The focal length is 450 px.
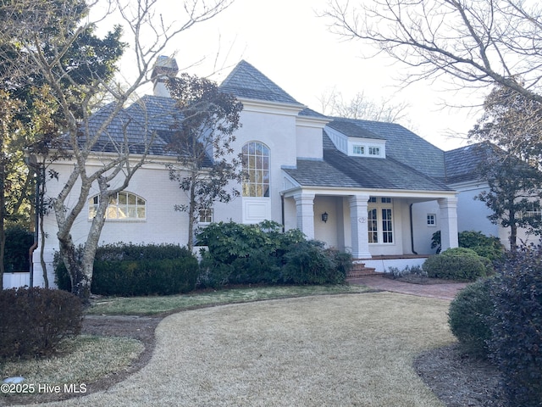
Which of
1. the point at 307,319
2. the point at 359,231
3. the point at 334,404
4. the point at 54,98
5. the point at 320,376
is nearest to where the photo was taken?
the point at 334,404

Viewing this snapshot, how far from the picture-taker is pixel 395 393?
479cm

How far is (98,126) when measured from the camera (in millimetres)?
16328

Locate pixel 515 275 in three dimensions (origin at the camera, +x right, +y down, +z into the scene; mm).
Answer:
(2300, 682, 4199)

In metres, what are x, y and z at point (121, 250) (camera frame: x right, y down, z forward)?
(-4.60, 1.45, 13.72)

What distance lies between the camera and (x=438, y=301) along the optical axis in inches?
442

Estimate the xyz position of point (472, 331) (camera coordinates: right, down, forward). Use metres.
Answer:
(2.65, 1.68, 5.86)

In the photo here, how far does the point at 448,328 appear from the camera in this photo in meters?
7.85

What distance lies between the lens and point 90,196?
49.7 feet

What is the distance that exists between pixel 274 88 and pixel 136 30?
30.5 feet

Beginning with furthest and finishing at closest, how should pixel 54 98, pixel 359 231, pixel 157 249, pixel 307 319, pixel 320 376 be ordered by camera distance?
pixel 359 231
pixel 157 249
pixel 54 98
pixel 307 319
pixel 320 376

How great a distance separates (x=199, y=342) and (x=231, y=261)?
7.78 metres

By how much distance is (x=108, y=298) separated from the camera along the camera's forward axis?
1222 centimetres

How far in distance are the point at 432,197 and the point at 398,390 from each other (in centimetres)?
1580

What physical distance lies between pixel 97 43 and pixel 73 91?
1.99 meters

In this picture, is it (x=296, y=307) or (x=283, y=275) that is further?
(x=283, y=275)

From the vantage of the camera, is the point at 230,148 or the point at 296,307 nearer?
the point at 296,307

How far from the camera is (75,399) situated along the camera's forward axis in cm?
471

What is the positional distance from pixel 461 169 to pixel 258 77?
1183cm

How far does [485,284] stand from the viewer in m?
6.14

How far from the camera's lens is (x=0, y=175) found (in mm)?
12609

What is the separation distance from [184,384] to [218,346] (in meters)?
1.73
